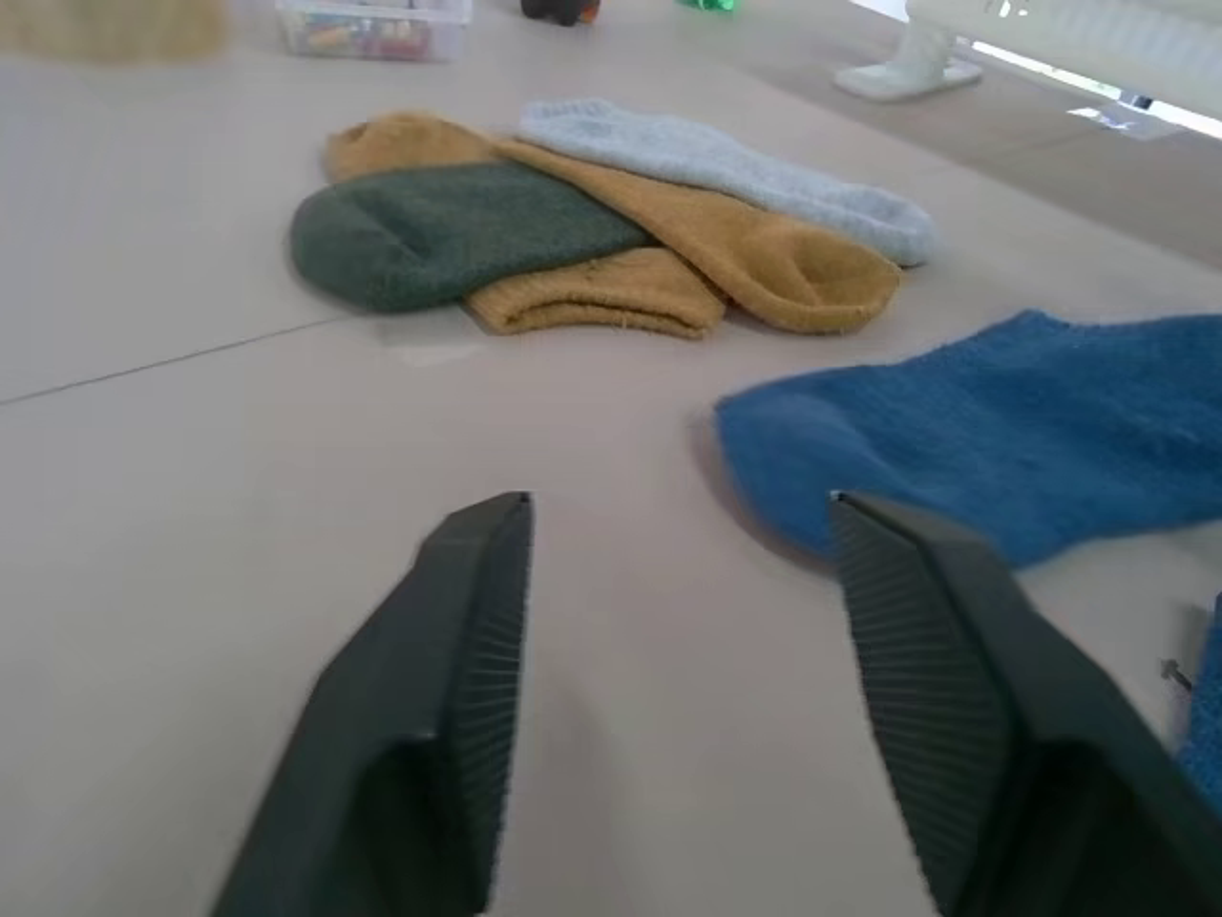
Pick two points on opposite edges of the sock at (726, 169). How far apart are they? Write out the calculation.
Physical size ≈ 18.1 cm
Edge pixels: (528, 105), (933, 237)
Size in pixels = sqrt((933 - 528)^2 + (237 - 105)^2) = 426 px
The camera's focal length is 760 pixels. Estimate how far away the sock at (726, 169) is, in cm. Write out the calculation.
Depth = focal length * physical size / size in pixels = 760 * 18.1 / 426 = 32.3 cm
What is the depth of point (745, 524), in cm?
18.7
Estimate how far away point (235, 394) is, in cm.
19.5
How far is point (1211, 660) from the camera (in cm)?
16.9
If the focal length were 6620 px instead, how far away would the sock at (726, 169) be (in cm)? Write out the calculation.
Depth = focal length * physical size / size in pixels = 6620 * 18.1 / 426 = 281.3 cm
